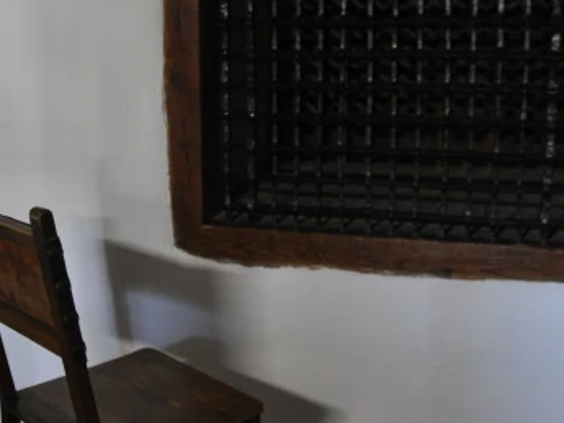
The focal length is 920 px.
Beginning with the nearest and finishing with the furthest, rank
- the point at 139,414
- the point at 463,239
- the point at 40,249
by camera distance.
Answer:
the point at 40,249
the point at 139,414
the point at 463,239

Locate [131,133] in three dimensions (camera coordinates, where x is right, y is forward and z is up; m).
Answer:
(-0.40, 2.38, 0.21)

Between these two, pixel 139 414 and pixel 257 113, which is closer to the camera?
pixel 139 414

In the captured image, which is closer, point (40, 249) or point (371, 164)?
point (40, 249)

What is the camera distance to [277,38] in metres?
2.44

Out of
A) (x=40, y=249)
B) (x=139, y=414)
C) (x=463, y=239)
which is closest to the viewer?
(x=40, y=249)

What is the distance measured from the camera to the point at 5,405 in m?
1.91

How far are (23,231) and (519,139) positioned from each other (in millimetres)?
1362

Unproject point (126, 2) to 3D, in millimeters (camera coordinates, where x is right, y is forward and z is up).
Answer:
(-395, 2312, 532)

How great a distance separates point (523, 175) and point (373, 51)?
52 centimetres

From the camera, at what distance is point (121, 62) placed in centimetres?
235

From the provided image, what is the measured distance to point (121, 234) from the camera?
2.46 metres

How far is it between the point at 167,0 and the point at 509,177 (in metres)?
0.98

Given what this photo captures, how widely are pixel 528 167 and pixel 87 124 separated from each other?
1152 millimetres

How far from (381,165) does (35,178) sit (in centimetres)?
98

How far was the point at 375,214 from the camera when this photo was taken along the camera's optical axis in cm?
229

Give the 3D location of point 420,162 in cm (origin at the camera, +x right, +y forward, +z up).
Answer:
(35, 233, 12)

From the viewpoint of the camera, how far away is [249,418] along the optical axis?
6.12 feet

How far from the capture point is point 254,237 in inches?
91.8

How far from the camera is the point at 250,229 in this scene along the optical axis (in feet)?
7.65

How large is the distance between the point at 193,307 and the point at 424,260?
0.63 meters

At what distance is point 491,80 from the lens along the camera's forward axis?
97.8 inches

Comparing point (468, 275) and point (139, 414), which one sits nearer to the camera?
point (139, 414)
